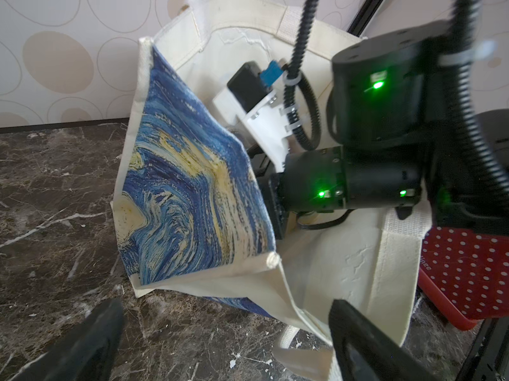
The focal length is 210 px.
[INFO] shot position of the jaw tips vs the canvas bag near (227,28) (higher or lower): lower
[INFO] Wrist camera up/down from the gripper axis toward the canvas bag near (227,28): up
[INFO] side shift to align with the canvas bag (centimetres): 0.2 right
